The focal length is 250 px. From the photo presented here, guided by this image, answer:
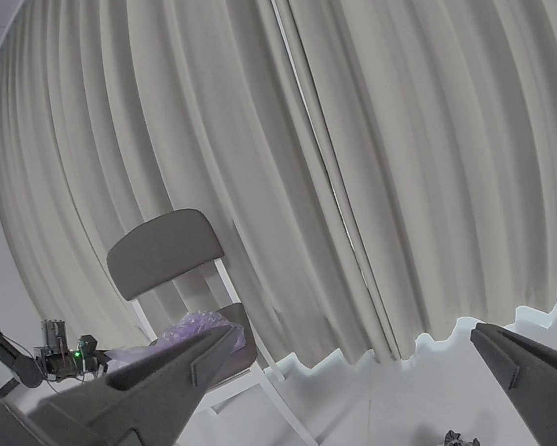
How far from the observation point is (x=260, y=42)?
29.05 inches

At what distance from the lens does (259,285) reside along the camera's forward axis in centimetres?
108.1

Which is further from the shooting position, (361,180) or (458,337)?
(458,337)

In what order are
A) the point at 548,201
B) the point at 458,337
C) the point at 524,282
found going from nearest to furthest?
the point at 548,201 < the point at 524,282 < the point at 458,337

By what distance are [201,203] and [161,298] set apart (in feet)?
1.82

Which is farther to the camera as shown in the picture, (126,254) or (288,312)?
(288,312)

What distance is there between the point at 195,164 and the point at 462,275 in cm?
106.8

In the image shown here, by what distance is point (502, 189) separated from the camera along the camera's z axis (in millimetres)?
533

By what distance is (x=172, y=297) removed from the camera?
1.23m

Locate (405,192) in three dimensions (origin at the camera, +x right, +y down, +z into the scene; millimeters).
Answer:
(367, -87, 672)

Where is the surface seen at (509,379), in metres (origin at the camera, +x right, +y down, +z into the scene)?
(0.068, 0.053, 0.051)

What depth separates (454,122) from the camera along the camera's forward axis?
0.56 metres

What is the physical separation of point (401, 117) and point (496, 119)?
11.42 inches

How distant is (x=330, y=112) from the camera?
65.0cm

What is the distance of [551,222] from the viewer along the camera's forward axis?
1.581ft

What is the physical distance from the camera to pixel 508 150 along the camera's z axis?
514 mm

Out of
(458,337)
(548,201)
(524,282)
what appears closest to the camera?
(548,201)

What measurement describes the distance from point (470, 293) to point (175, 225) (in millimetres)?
1067

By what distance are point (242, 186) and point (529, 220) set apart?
0.96 m

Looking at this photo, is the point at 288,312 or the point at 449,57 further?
the point at 288,312

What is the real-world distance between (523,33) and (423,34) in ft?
1.10

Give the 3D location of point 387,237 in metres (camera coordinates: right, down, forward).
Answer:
(0.335, 0.049, 0.739)

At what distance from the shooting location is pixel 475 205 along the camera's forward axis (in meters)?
0.60
